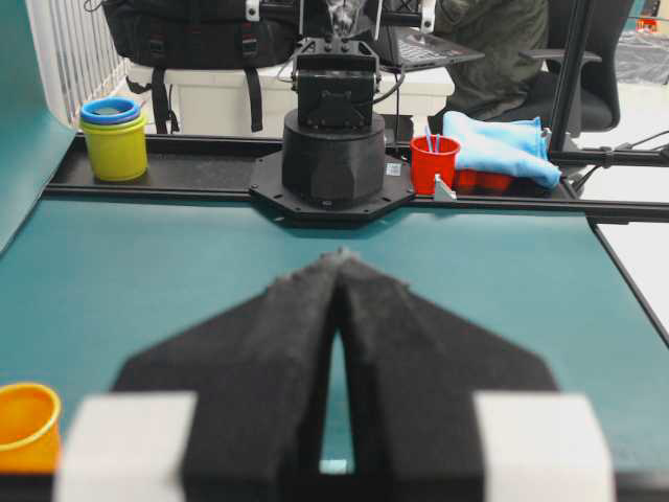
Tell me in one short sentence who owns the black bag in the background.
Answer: The photo doesn't show who owns the black bag.
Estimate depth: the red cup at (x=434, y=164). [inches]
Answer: about 32.6 inches
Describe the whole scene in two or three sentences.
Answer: A teal work surface stretches out in front of a dark gripper, with a black robot base mounted at the far edge. An orange cup sits at the lower left, a stack of yellow and blue cups stands at the far left, and a red cup holding pens is beside a light blue cloth on the right. Behind them are a black bag and a laptop on a white table, along with a dark chair.
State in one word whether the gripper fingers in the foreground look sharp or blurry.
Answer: Blurry
